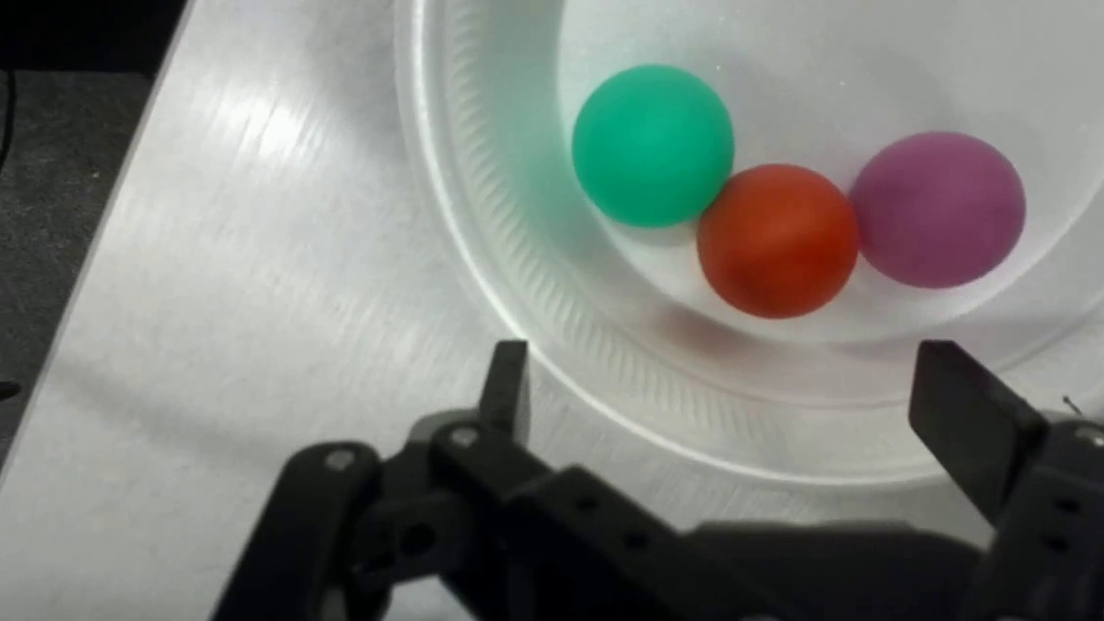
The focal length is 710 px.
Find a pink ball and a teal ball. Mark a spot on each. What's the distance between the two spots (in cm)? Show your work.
Pink ball: at (937, 211), depth ≈ 16.1 cm
Teal ball: at (653, 145), depth ≈ 16.7 cm
Offset across the image ≈ 6.5 cm
Depth offset = 16.7 - 16.1 = 0.6 cm
Distance = √(offset across the image² + depth offset²) = √(6.5² + 0.6²) = 6.5 cm
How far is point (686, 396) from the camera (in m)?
0.200
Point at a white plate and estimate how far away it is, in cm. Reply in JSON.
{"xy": [485, 243], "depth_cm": 18.6}
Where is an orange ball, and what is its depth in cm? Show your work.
Pixel: (778, 240)
Edge pixels: (730, 305), (828, 179)
Span in the image = √((828 - 730)² + (305 - 179)²) = 160 px
True span ≈ 3.8 cm
Depth = focal length × true span / span in the image = 710 × 3.8 / 160 = 16.9 cm
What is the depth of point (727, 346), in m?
0.206
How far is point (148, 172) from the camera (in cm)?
20.0
